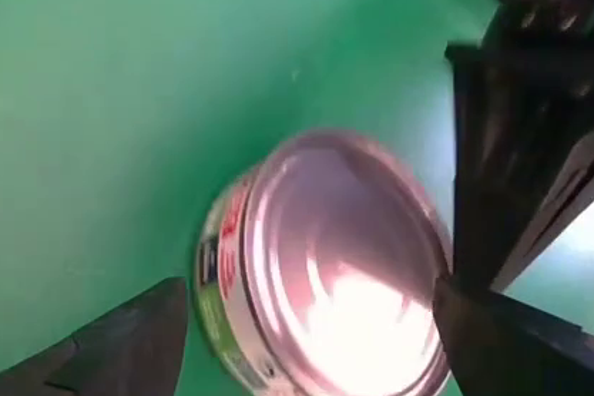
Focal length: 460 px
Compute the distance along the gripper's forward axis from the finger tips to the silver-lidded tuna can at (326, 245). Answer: 1.0 inches
